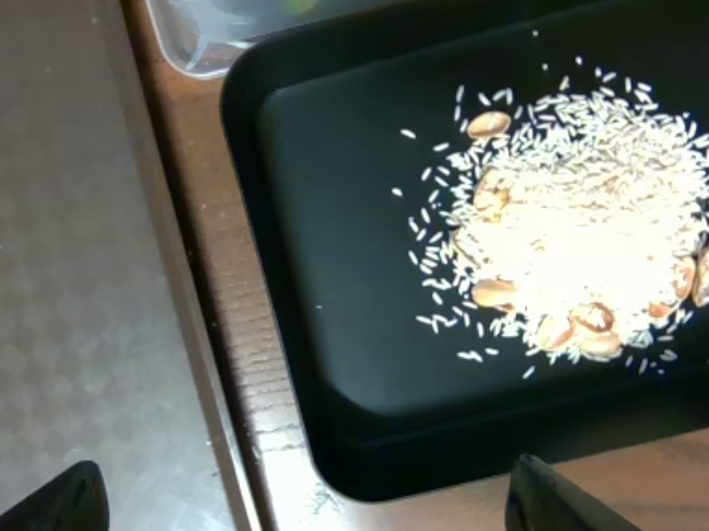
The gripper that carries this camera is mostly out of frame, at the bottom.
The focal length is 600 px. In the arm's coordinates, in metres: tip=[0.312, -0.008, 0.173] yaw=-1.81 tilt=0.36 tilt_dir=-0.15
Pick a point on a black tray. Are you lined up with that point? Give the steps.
Black tray: pixel (702, 25)
Spot straight below the gripper: (310, 339)
Error right in the picture ≈ 0.165 m
Error up in the picture ≈ 0.139 m
Picture right, in the arm's axes = (cos(yaw), sin(yaw)) = (cos(-1.81), sin(-1.81)) = (-0.237, -0.972)
Picture up, in the arm's axes = (-sin(yaw), cos(yaw)) = (0.972, -0.237)
Move = error right × picture right + error up × picture up = 0.165 × (-0.237, -0.972) + 0.139 × (0.972, -0.237) = (0.096, -0.193) m
Target = tip + move = (0.312, -0.008) + (0.096, -0.193) = (0.408, -0.201) m
Distance to move = √(0.096² + (-0.193)²) = 0.216 m
Lined up (within 0.02 m)? 0.216 ≥ 0.02, so no
